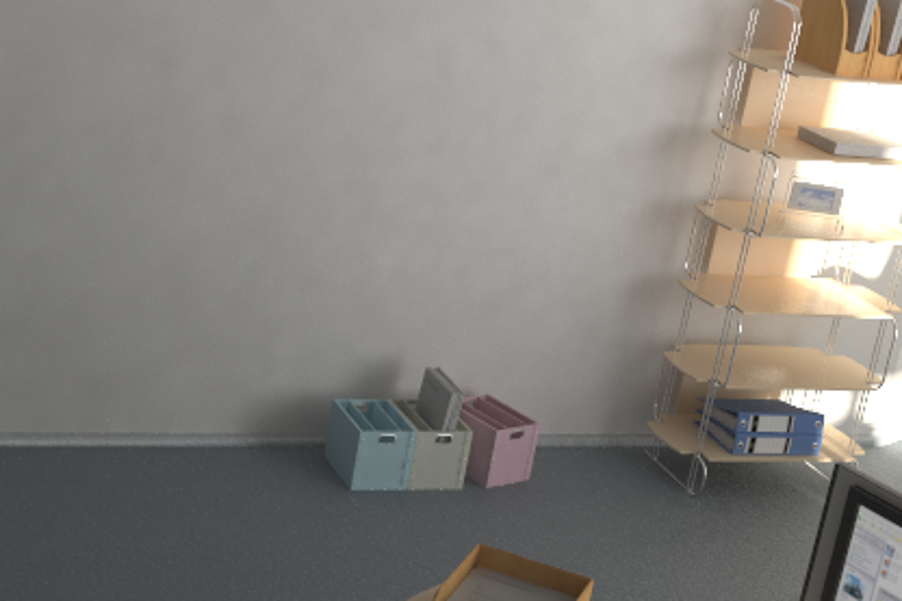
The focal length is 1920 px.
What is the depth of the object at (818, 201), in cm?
602.0
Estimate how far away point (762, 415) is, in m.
6.223
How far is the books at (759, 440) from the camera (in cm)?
628.2
